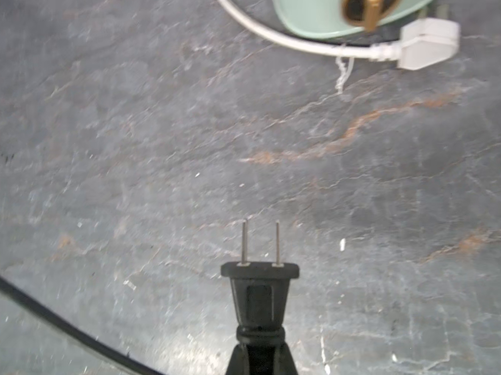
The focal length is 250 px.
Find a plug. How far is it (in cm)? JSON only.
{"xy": [430, 36], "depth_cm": 17.0}
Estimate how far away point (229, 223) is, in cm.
23.0
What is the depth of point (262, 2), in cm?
24.1
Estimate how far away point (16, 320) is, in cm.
29.4
